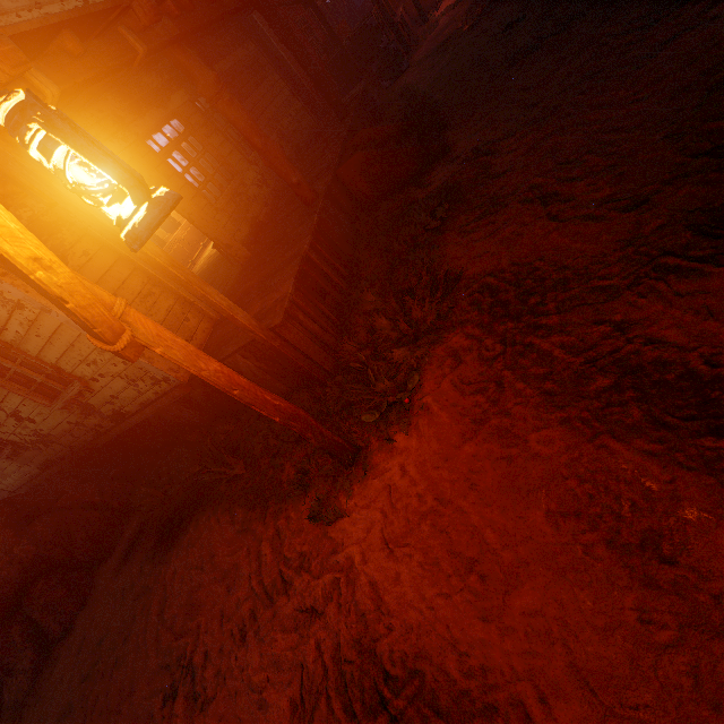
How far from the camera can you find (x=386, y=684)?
2.20 m

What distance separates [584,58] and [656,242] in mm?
3847

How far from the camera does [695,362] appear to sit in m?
2.05

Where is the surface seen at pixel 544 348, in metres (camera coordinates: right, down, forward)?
(1.39, -0.10, 2.76)

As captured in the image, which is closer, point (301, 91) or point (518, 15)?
point (518, 15)

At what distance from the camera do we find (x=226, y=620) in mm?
3381

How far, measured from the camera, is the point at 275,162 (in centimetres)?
539

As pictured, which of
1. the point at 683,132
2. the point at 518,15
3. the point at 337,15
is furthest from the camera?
the point at 337,15

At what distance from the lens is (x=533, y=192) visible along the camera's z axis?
3895mm

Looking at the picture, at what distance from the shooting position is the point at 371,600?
2549 mm

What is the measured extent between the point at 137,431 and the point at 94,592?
2.51m

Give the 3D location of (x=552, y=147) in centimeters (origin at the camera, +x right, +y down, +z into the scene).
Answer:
(219, -246, 416)

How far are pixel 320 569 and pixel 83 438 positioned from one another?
6238mm

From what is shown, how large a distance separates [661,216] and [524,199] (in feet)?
4.86

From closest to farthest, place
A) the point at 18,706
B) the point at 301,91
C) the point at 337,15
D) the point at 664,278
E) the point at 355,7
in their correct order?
1. the point at 664,278
2. the point at 18,706
3. the point at 301,91
4. the point at 337,15
5. the point at 355,7

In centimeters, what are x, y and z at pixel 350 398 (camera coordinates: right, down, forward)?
(-13, 40, 389)

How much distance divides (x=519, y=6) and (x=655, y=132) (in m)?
7.31

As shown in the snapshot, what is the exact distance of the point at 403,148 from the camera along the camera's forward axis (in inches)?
236

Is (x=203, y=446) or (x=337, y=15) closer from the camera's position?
(x=203, y=446)

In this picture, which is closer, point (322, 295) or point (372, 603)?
point (372, 603)

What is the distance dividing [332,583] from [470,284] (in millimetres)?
3026

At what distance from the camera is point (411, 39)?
46.6 feet

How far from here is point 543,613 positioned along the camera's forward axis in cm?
190
